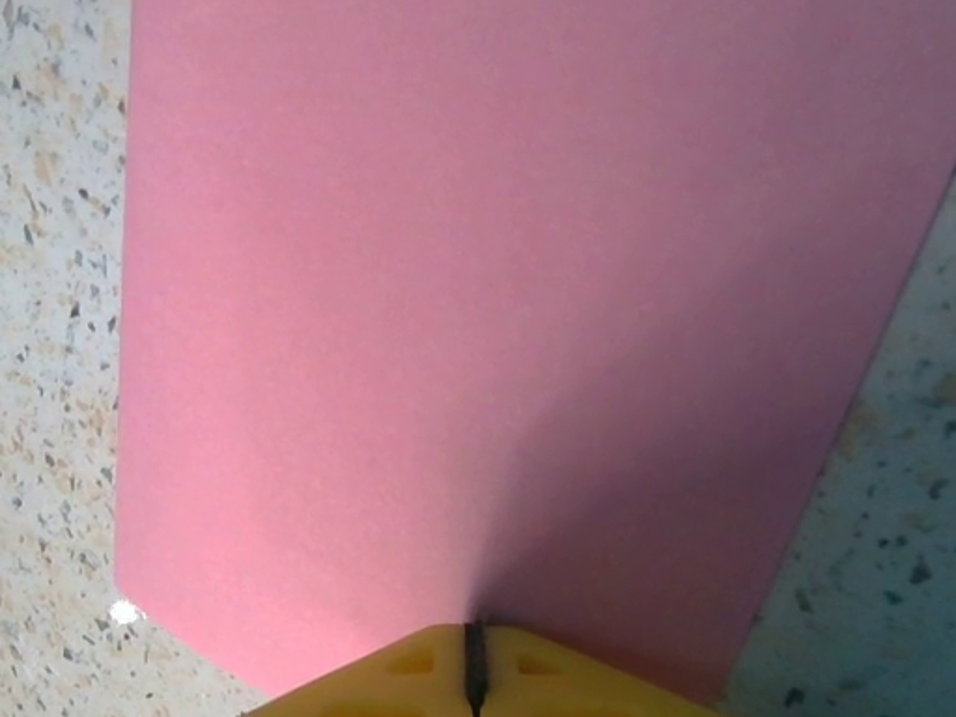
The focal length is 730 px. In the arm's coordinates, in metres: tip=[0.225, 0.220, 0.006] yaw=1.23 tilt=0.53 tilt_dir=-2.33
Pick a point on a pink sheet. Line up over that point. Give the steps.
Pink sheet: pixel (505, 277)
Where the gripper would land: (485, 661)
Gap right in the picture ~ 0.003 m
Gap up in the picture ~ 0.049 m
Picture right, in the arm's axes = (cos(yaw), sin(yaw)) = (cos(1.23), sin(1.23)) = (0.334, 0.942)
Picture up, in the arm's axes = (-sin(yaw), cos(yaw)) = (-0.942, 0.334)
Move = gap right * picture right + gap up * picture up = 0.003 * (0.334, 0.942) + 0.049 * (-0.942, 0.334) = (-0.045, 0.019) m
Target = tip + move = (0.225, 0.220) + (-0.045, 0.019) = (0.180, 0.239) m
Length of the move = sqrt((-0.045)**2 + 0.019**2) = 0.049 m
Lined up before the move (within 0.02 m)? 0.049 >= 0.02, so no
